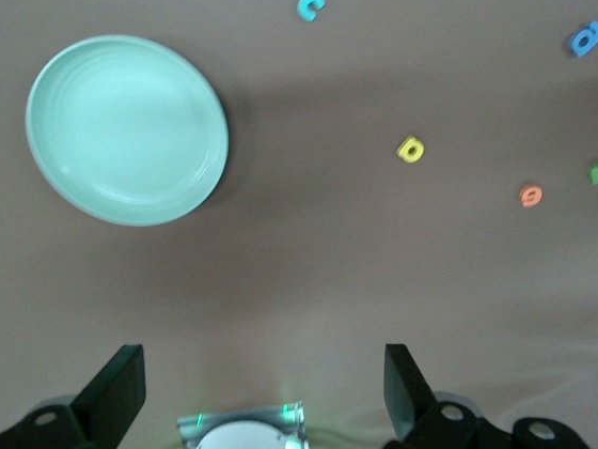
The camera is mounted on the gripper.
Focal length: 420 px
**Question:** What is the remaining forward travel for the fingers to reach the green plate @ x=128, y=136? Roughly is fine.
**Answer:** 284 mm.

**Question:** I'm trying to aim at the green plate @ x=128, y=136 — tell me the sideways and up/down shift. Roughly is fine.
**Answer:** Left 163 mm and up 102 mm.

